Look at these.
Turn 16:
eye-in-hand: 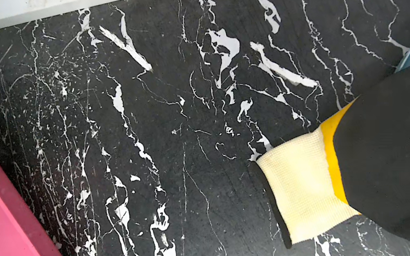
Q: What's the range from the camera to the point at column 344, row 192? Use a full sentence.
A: The depth of the point at column 344, row 192 is 0.206 metres.
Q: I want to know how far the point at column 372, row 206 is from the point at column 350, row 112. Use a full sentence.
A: The estimated distance from the point at column 350, row 112 to the point at column 372, row 206 is 0.069 metres.
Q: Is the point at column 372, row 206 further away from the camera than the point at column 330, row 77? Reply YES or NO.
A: NO
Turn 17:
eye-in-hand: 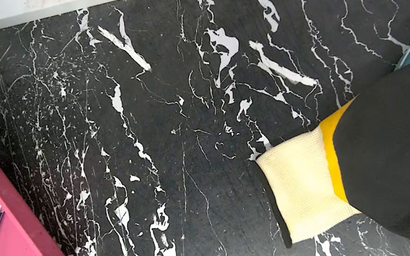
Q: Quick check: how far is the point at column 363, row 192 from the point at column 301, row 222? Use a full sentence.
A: Measured in 3D, the distance from the point at column 363, row 192 to the point at column 301, row 222 is 0.055 metres.
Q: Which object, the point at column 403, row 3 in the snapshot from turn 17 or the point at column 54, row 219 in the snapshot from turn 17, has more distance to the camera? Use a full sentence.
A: Of the pair the point at column 403, row 3 in the snapshot from turn 17 and the point at column 54, row 219 in the snapshot from turn 17, the one farther out is the point at column 54, row 219 in the snapshot from turn 17.
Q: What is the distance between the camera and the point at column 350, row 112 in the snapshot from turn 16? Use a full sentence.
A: Seen from the camera, the point at column 350, row 112 in the snapshot from turn 16 lies at a depth of 0.201 metres.
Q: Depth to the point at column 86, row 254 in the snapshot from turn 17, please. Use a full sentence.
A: The distance from the camera to the point at column 86, row 254 in the snapshot from turn 17 is 0.301 metres.
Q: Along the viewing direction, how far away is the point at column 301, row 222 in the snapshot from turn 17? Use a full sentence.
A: The distance from the camera to the point at column 301, row 222 in the snapshot from turn 17 is 0.223 metres.
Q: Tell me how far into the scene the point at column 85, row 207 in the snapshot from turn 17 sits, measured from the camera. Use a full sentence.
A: The depth at the point at column 85, row 207 in the snapshot from turn 17 is 0.306 metres.
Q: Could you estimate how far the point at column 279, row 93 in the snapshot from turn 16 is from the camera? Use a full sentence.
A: The camera is separated from the point at column 279, row 93 in the snapshot from turn 16 by 0.253 metres.
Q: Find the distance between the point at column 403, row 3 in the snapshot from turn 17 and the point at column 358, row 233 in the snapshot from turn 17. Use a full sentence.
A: The vector from the point at column 403, row 3 in the snapshot from turn 17 to the point at column 358, row 233 in the snapshot from turn 17 has a length of 0.193 metres.
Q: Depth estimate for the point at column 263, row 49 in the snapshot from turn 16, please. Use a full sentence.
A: The z-distance from the camera to the point at column 263, row 49 in the snapshot from turn 16 is 0.261 metres.
